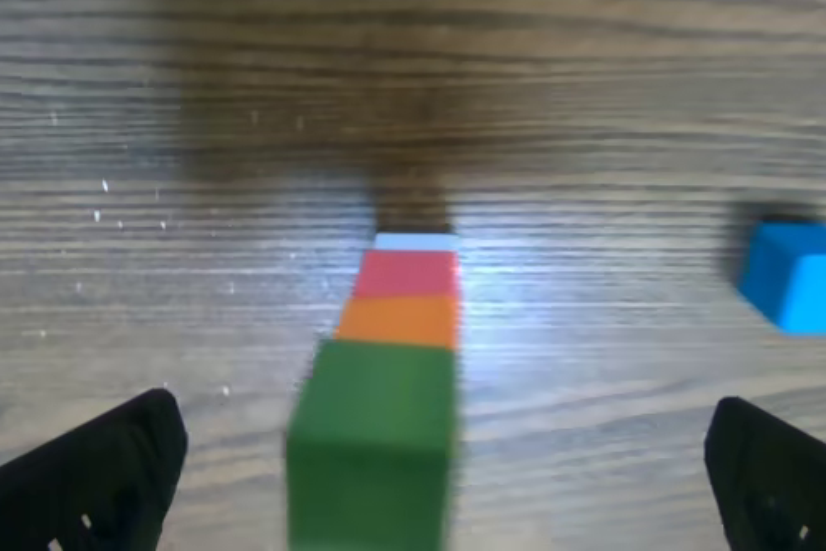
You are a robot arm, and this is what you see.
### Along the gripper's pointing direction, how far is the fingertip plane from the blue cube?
2.5 inches.

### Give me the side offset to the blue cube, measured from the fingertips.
4.2 inches to the right.

